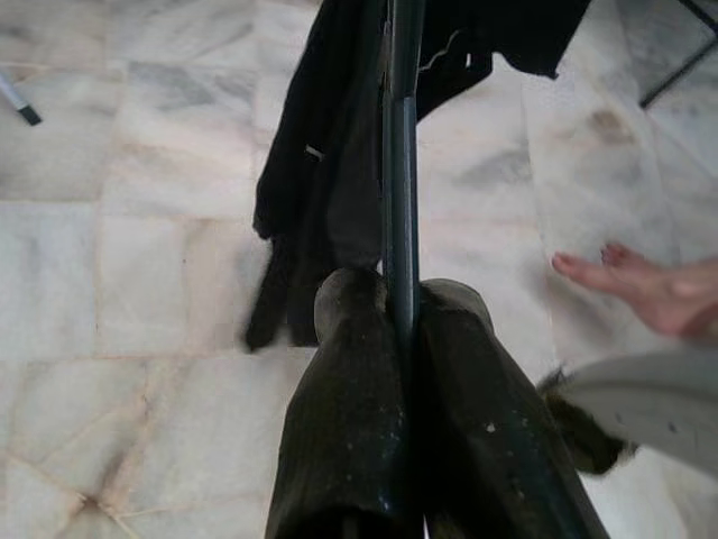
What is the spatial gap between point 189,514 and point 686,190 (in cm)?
119.6

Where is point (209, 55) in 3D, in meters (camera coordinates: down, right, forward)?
(-0.451, -0.321, 0.954)

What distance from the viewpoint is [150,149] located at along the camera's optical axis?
0.867 meters

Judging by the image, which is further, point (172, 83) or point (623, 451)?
point (172, 83)

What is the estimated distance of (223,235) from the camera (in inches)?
32.77

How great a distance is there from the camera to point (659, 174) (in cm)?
103.5

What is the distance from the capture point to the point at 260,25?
39.49 inches

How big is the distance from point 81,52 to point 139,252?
459 mm

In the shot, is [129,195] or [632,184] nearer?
[129,195]

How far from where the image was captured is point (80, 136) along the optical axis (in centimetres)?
85.9

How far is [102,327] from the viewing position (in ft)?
2.458

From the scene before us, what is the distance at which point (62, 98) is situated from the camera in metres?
0.878

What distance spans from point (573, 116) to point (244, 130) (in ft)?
2.444

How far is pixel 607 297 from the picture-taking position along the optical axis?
0.905m

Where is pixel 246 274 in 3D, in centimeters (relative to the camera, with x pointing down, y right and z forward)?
(0.9, -20.6, 81.4)

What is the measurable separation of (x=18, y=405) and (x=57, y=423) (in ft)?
0.216

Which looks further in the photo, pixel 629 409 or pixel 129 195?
pixel 129 195
